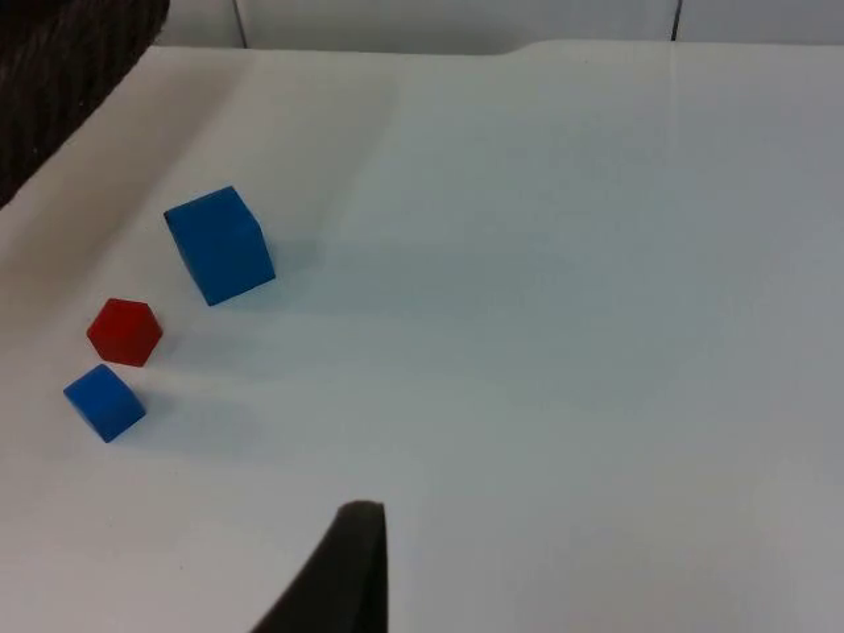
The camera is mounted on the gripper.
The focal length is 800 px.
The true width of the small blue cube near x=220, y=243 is 0.05m.
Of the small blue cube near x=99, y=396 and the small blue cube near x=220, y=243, the small blue cube near x=220, y=243 is taller.
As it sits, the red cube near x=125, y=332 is 0.03m tall.
